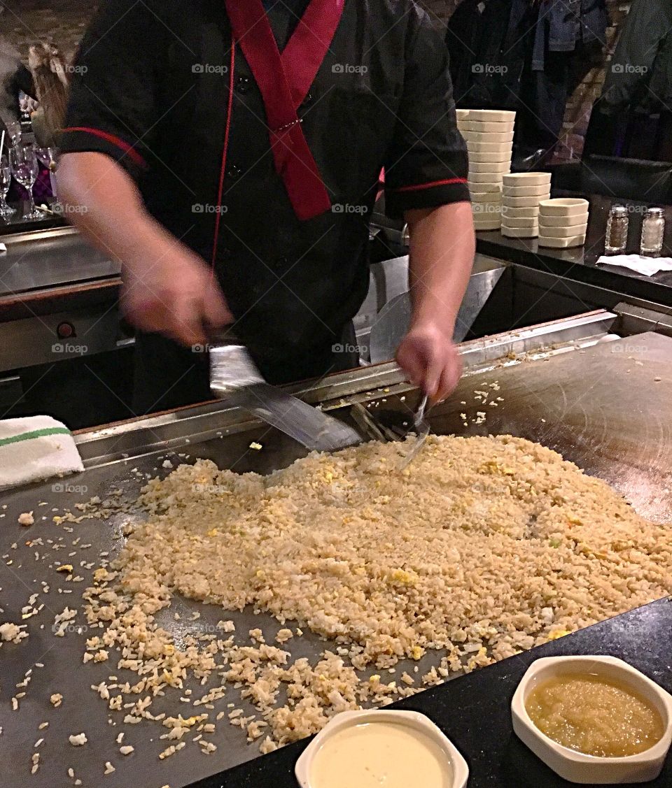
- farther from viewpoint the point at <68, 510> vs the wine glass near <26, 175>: the wine glass near <26, 175>
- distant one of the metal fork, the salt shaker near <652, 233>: the salt shaker
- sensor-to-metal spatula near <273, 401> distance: 1.71 m
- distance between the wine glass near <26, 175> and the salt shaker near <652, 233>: 1.42 m
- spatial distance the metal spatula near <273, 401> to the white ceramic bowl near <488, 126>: 1.09 m
